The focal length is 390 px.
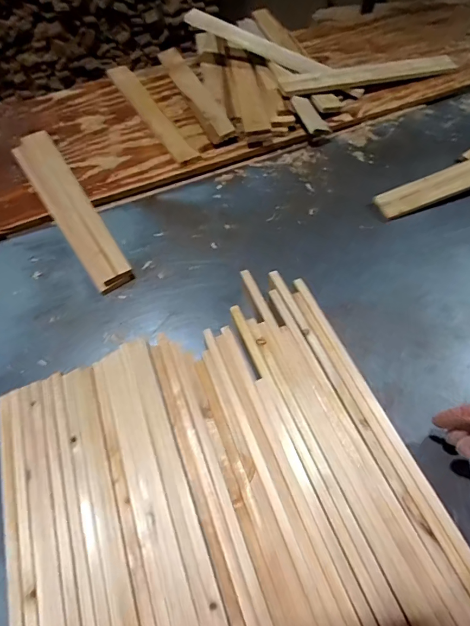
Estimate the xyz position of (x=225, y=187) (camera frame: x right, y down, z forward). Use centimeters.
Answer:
(-2.2, -28.4, 87.7)

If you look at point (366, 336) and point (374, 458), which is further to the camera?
point (366, 336)

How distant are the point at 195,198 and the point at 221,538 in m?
0.670

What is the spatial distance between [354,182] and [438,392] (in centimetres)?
47.8

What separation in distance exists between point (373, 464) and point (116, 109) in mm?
1035

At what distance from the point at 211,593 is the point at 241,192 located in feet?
2.375

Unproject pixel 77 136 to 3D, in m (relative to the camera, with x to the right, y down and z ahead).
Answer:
(-0.408, -0.456, 1.001)

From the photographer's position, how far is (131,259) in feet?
2.575

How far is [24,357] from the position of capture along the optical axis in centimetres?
67.6

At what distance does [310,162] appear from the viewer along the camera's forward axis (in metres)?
0.895

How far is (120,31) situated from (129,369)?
1.912 m

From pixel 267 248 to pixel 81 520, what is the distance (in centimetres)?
55.0

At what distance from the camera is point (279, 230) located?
80.2 centimetres

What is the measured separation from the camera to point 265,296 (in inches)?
25.51

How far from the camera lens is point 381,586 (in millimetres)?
433

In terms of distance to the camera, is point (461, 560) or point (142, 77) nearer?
point (461, 560)

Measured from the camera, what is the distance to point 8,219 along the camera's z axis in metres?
0.825

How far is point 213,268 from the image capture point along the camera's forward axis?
2.507 ft

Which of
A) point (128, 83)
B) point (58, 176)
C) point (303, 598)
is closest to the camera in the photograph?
point (303, 598)

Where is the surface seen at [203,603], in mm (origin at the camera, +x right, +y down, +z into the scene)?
(-36, 328, 437)

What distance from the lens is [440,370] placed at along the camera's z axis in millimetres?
627

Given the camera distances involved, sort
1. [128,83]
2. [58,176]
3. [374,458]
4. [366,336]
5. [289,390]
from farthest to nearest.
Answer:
[128,83]
[58,176]
[366,336]
[289,390]
[374,458]
